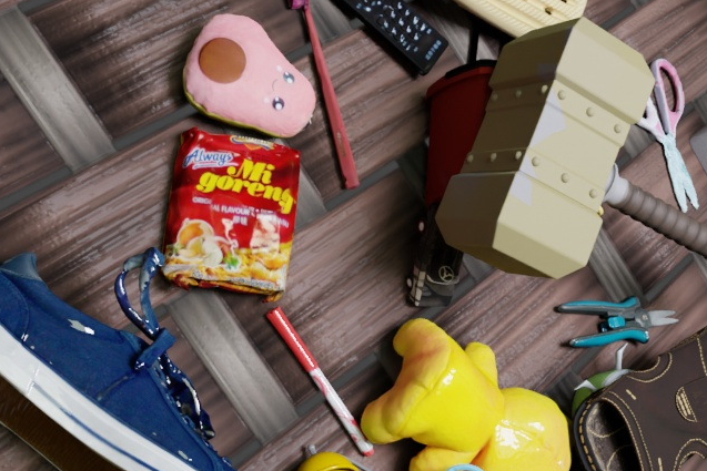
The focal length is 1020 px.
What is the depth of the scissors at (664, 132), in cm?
107.8
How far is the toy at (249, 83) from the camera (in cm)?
82.2
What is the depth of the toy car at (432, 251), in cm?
87.0
